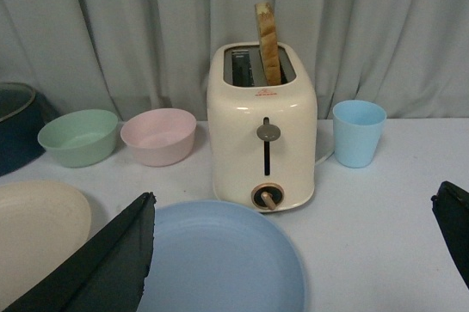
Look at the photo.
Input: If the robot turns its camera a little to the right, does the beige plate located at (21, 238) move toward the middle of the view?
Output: No.
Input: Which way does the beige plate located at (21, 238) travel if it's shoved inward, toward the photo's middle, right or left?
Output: Right.
